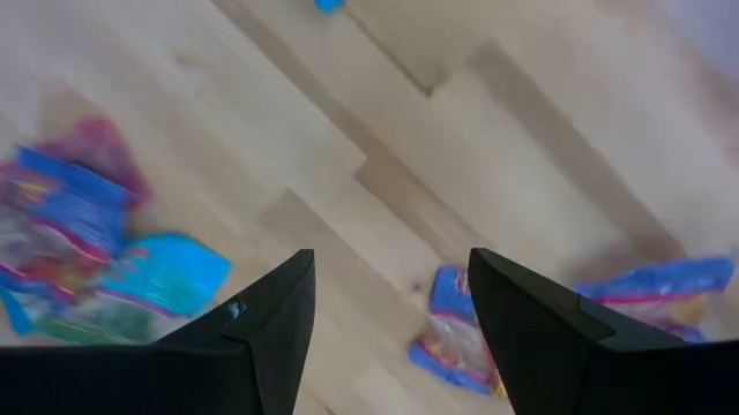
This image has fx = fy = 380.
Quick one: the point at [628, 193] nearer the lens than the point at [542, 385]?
no
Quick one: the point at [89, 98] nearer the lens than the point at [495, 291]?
no
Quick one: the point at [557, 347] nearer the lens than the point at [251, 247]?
yes
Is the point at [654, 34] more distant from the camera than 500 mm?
no
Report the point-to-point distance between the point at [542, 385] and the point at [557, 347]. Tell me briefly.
It's about 10 mm.
